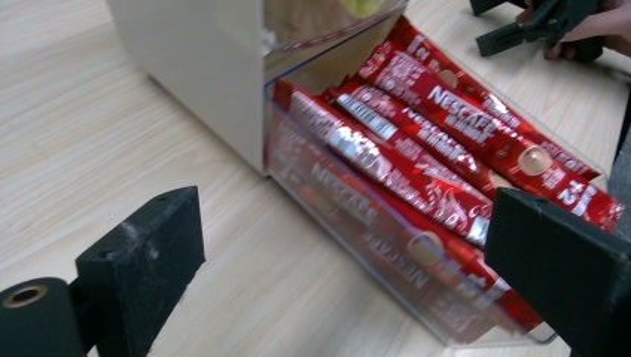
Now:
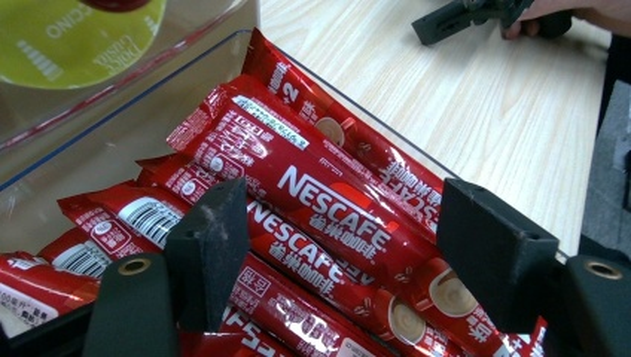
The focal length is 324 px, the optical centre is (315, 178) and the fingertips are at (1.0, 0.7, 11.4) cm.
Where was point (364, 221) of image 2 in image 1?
[480, 118]
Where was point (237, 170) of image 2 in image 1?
[403, 88]
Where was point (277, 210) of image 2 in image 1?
[423, 112]
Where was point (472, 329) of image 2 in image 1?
[544, 181]
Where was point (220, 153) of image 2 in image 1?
[393, 78]
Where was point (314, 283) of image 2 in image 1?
[445, 153]
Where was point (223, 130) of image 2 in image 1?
[394, 65]
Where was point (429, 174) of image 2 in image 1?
[511, 109]
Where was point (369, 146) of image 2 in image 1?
[473, 89]
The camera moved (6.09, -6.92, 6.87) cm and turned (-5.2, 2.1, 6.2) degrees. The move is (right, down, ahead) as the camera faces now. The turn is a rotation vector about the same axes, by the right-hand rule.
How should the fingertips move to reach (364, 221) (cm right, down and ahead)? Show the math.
Same point in image 1: (480, 118)
Lens distortion: small
With the camera's turn undone = (480, 118) rotated by (5.2, -2.1, -6.2) degrees = (460, 71)
Disparity in y = 71 - 221 = -150 px
Pixels from centre = 71 - 178 = -107 px
Depth = (focal length × move down - pixels from centre × move ahead) / disparity = (324 × (-6.92) - (-107) × 6.87) / (-150) = (-2242.08 - (-735.09)) / (-150) = -1506.99 / (-150) = 10.0 cm
Right of the camera = (x - centre x) × depth / focal length = (364 - 315) × 10.0 / 324 = 1.5 cm
Down from the camera = (y - centre y) × depth / focal length = (221 - 178) × 10.0 / 324 = 1.3 cm
From the fingertips = (right, down, depth) - fingertips = (1.5, 1.3, 10.0) - (1.0, 0.7, 11.4) = (0.5, 0.6, -1.4) cm
Between the fingers? yes
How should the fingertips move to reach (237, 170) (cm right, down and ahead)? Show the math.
Same point in image 1: (403, 88)
Lens distortion: small
With the camera's turn undone = (403, 88) rotated by (5.2, -2.1, -6.2) degrees = (381, 48)
Disparity in x = 381 - 237 = 144 px
Pixels from centre = 381 - 315 = 66 px
Depth = (focal length × move right - pixels from centre × move ahead) / disparity = (324 × 6.09 - 66 × 6.87) / 144 = (1973.16 - 453.42) / 144 = 1519.74 / 144 = 10.6 cm
Right of the camera = (x - centre x) × depth / focal length = (237 - 315) × 10.6 / 324 = -2.6 cm
Down from the camera = (y - centre y) × depth / focal length = (170 - 178) × 10.6 / 324 = -0.3 cm
From the fingertips = (right, down, depth) - fingertips = (-2.6, -0.3, 10.6) - (1.0, 0.7, 11.4) = (-3.6, -1.0, -0.8) cm
Between the fingers? maybe
